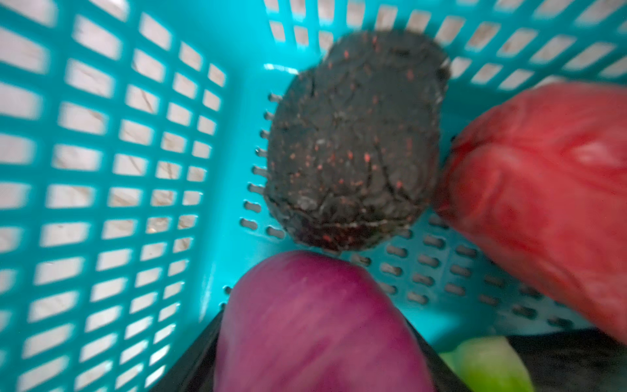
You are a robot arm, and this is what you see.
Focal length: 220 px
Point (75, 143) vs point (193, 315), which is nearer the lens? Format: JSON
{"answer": "point (75, 143)"}
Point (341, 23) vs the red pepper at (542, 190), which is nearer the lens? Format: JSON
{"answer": "red pepper at (542, 190)"}
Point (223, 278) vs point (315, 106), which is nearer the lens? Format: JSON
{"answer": "point (315, 106)"}
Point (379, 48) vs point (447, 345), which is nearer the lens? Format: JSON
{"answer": "point (379, 48)"}
